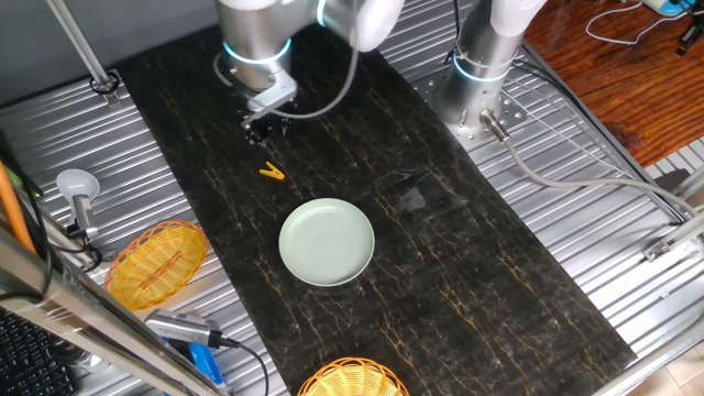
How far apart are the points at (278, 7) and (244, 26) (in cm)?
5.3
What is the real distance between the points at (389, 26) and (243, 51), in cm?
21.5
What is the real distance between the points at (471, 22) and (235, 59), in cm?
48.5
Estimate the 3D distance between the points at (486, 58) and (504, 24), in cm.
9.6
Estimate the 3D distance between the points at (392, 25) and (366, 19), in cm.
6.3
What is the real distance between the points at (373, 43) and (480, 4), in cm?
33.2
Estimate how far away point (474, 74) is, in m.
1.07
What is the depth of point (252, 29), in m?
0.68
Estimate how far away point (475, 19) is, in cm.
97.9
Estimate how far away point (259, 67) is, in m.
0.77
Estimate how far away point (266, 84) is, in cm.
81.0
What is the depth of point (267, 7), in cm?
65.6
